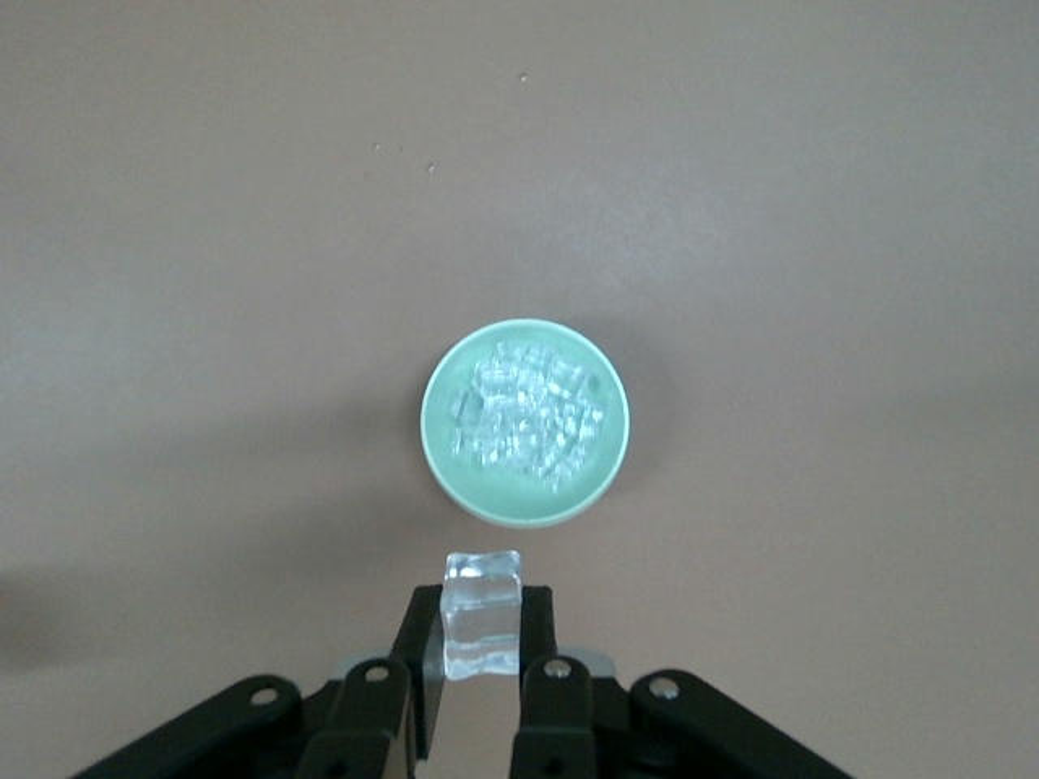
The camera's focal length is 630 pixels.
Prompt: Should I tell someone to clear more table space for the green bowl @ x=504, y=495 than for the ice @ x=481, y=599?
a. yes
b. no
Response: a.

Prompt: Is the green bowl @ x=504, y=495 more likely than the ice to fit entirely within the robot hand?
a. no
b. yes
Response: a.

